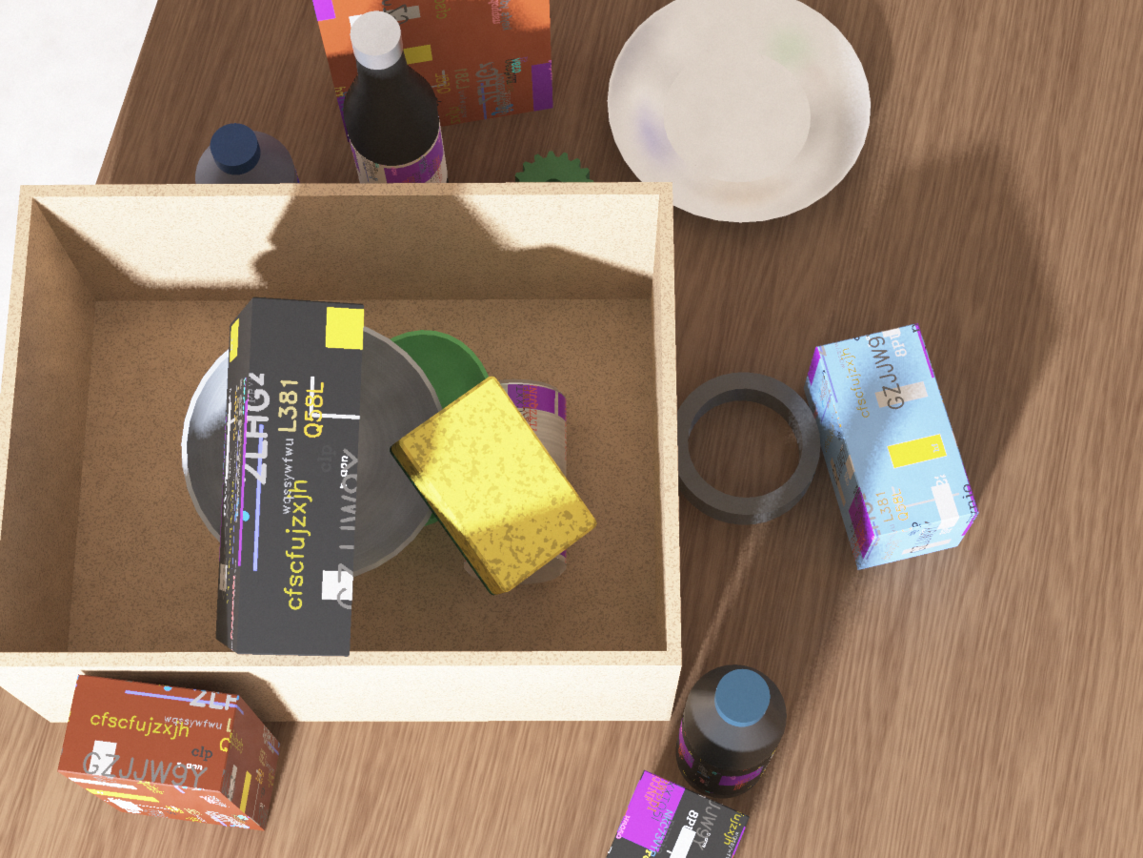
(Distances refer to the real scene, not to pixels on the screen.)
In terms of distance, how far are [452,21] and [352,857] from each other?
0.538 m

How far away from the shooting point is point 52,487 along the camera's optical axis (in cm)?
127.2

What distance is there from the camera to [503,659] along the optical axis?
1.132 metres

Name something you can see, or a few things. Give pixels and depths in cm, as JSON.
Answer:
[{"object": "sponge", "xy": [492, 486], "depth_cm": 120.5}]

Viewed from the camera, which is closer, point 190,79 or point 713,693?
point 713,693

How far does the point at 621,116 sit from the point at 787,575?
344mm

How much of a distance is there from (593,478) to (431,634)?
0.494 ft

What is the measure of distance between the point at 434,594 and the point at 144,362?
0.260 meters

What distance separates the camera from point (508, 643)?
4.284ft

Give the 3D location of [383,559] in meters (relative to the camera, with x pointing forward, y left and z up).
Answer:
(1.254, 0.118, -0.081)

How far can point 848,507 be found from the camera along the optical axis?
4.284 ft

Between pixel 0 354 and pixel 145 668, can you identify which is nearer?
pixel 145 668

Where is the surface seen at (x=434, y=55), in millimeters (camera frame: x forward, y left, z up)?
(1333, 91, 248)

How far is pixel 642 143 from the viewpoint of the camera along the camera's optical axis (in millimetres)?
1408

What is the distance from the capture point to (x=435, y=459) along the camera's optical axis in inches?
47.19

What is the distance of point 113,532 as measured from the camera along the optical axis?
1332 mm

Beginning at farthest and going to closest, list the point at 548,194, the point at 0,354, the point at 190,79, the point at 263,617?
the point at 0,354
the point at 190,79
the point at 548,194
the point at 263,617

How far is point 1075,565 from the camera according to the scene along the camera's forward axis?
4.339 ft
